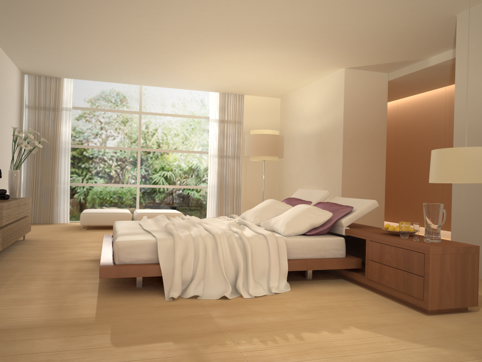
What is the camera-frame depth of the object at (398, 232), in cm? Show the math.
Edge pixels: (382, 229), (414, 232)
Physical size parallel to the image plane ~ 30.3 cm
Size in the image = sqrt((414 - 382)**2 + (232 - 229)**2) = 32 px
Focal length ~ 420 px
Distance from the camera = focal length * physical size / size in the image = 420 * 30.3 / 32 = 397.7 cm
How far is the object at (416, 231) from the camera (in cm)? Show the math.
Edge pixels: (416, 222), (416, 241)
Physical size parallel to the image plane ~ 16.1 cm
Size in the image = 241 - 222 = 19 px
Distance from the camera = focal length * physical size / size in the image = 420 * 16.1 / 19 = 355.9 cm
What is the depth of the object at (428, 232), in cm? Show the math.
Edge pixels: (428, 223), (427, 242)
Physical size parallel to the image plane ~ 15.5 cm
Size in the image = sqrt((428 - 427)**2 + (242 - 223)**2) = 19 px
Distance from the camera = focal length * physical size / size in the image = 420 * 15.5 / 19 = 342.6 cm
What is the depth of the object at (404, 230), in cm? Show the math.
Edge pixels: (404, 221), (404, 238)
Physical size parallel to the image plane ~ 15.2 cm
Size in the image = 238 - 221 = 17 px
Distance from the camera = focal length * physical size / size in the image = 420 * 15.2 / 17 = 375.5 cm
